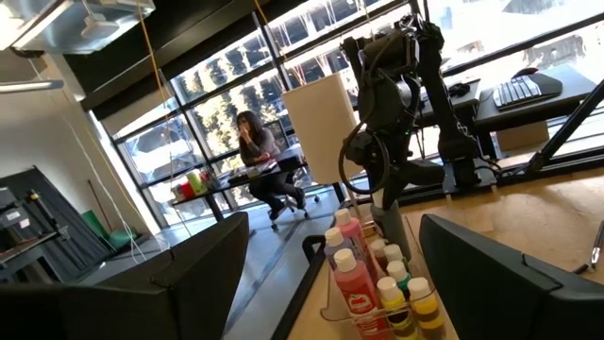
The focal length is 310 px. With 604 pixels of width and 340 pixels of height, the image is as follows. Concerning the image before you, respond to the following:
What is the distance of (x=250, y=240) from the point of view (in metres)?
3.355

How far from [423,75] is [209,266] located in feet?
2.348

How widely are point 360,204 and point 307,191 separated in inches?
108.09

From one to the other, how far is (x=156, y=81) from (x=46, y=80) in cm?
111.9

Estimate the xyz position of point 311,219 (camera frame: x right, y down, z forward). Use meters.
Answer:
(0.074, 0.492, 3.247)

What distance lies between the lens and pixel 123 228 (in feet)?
15.377

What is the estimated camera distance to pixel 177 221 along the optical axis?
4.721 m

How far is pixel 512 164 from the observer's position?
2.617 feet

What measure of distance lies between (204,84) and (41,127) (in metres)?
2.315

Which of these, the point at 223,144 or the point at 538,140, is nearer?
the point at 538,140

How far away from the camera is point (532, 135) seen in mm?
2510

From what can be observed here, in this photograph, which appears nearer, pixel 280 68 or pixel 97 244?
pixel 280 68

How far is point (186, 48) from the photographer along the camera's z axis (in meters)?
3.582

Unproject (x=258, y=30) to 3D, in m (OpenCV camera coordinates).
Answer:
(-0.532, -1.616, 3.457)

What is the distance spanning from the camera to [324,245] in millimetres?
807

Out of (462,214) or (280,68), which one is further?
(280,68)

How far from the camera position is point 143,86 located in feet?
13.262
